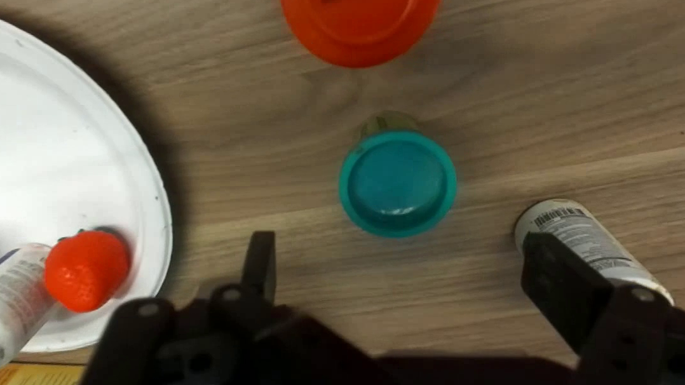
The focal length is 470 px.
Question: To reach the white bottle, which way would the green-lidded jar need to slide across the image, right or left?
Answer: right

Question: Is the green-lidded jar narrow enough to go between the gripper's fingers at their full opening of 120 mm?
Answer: yep

